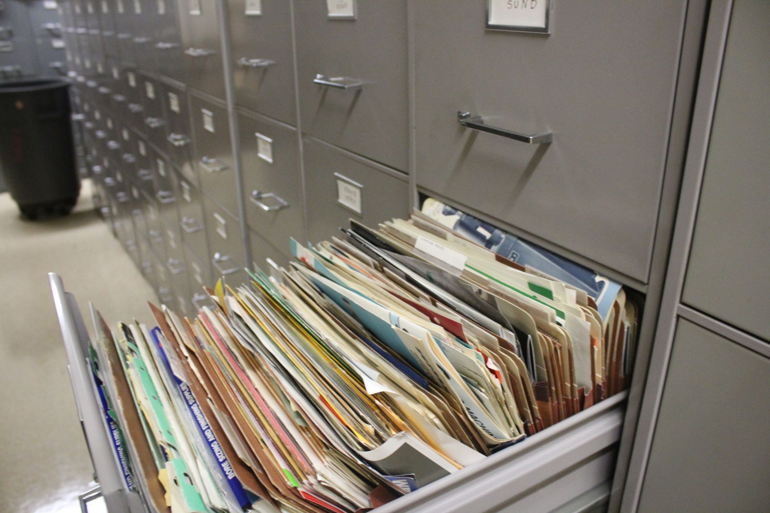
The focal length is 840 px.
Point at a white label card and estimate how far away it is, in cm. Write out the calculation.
Pixel: (441, 253)
Endpoints: (416, 241), (464, 264)
Span in pixels = √((464 − 416)² + (264 − 241)²) = 53 px
Physical span ≈ 6.7 cm
Depth = focal length × physical span ÷ span in pixels = 840 × 6.7 ÷ 53 = 106.2 cm
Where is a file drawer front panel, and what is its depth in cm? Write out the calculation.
Pixel: (272, 178)
Endpoints: (261, 118), (286, 251)
Span in pixels = √((286 − 261)² + (251 − 118)²) = 135 px
Physical span ≈ 29.8 cm
Depth = focal length × physical span ÷ span in pixels = 840 × 29.8 ÷ 135 = 185.4 cm
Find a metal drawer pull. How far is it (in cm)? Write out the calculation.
Pixel: (503, 132)
Endpoints: (457, 118), (550, 142)
Span in pixels = √((550 − 457)² + (142 − 118)²) = 96 px
Physical span ≈ 11.9 cm
Depth = focal length × physical span ÷ span in pixels = 840 × 11.9 ÷ 96 = 104.1 cm
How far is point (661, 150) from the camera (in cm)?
89.0
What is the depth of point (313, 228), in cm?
168.4
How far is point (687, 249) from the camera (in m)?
0.886
